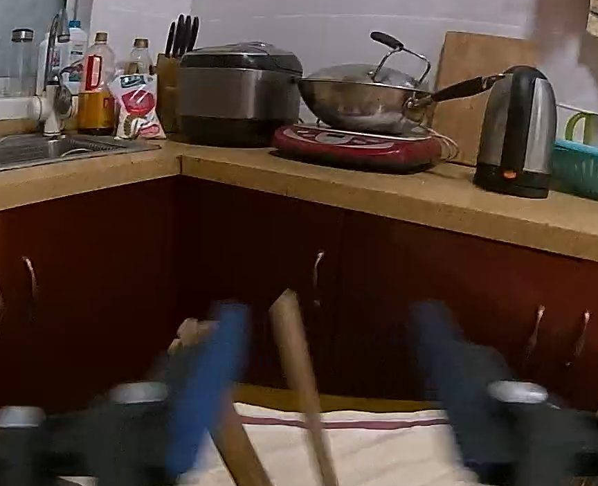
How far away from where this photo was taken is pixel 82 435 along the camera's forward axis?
0.070 metres

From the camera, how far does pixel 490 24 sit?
945 mm

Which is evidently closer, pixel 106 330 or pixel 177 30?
pixel 106 330

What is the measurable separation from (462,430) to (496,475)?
0.45 inches

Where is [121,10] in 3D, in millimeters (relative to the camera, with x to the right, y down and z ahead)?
(-592, -731, 1149)

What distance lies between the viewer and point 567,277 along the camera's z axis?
1.689 ft

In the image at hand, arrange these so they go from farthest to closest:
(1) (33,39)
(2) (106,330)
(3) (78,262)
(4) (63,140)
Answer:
(1) (33,39) > (4) (63,140) > (2) (106,330) > (3) (78,262)

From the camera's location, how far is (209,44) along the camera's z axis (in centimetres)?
139.6

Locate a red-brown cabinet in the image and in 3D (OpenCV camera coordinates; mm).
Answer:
(55, 312), at (-400, 121, 613)

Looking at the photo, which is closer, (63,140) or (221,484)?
(221,484)

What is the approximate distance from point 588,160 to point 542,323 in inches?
15.02

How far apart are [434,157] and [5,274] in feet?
2.760

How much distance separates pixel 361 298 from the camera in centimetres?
69.0

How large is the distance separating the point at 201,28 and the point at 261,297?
1.110m

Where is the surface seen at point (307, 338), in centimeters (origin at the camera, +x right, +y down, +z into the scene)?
(1.4, 17.5, 76.8)

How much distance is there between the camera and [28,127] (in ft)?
3.143

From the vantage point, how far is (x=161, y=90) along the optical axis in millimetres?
1043

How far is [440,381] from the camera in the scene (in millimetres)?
87
